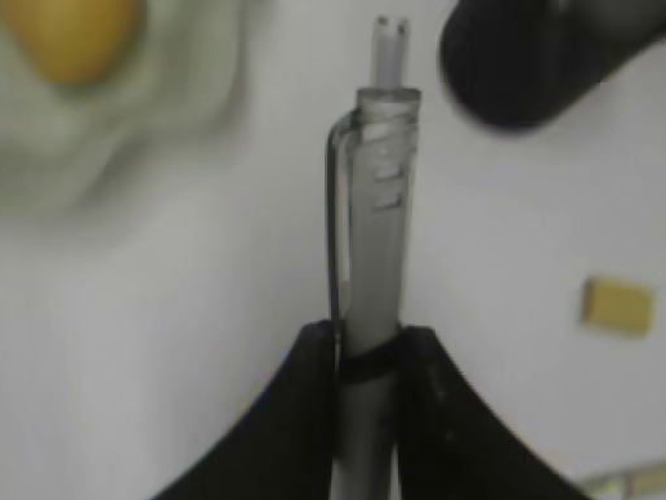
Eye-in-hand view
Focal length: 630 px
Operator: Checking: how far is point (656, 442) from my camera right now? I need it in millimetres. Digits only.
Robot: 333
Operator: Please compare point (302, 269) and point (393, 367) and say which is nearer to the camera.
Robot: point (393, 367)
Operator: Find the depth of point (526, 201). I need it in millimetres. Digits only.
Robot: 345
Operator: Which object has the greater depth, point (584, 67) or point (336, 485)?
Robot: point (584, 67)
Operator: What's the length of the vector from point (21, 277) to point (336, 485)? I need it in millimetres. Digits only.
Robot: 228
